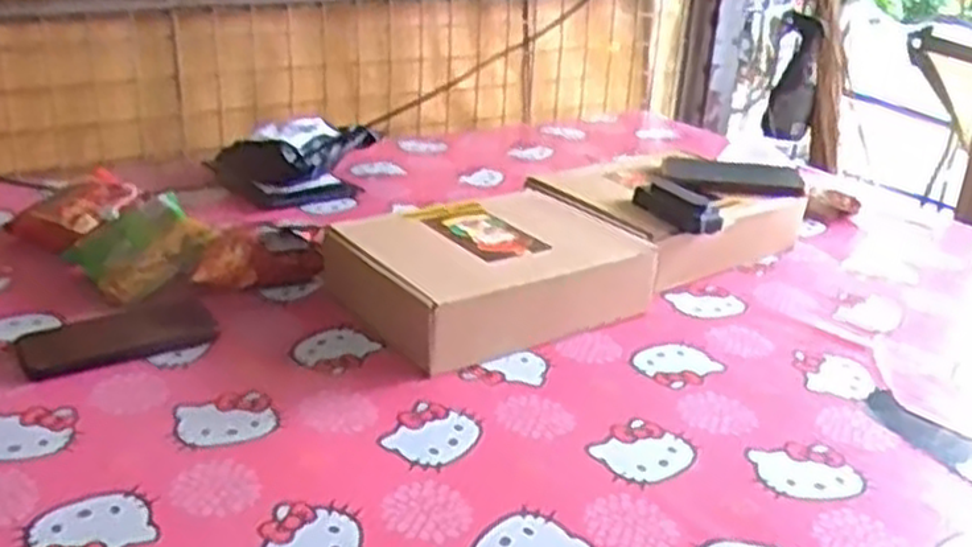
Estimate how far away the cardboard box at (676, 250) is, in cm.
114.5
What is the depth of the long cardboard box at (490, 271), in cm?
97.9
